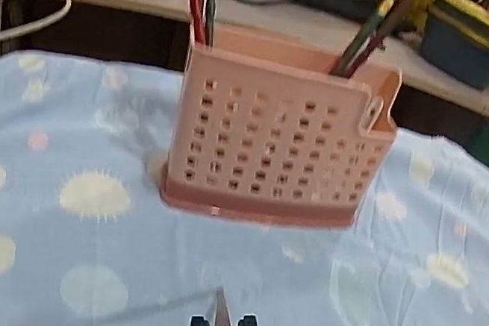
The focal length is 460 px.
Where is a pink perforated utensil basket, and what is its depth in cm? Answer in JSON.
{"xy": [274, 141], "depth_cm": 35.5}
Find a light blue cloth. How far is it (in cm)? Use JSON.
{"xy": [25, 272], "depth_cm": 30.7}
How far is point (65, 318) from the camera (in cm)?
29.0
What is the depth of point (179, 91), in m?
0.50
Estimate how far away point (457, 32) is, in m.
0.77
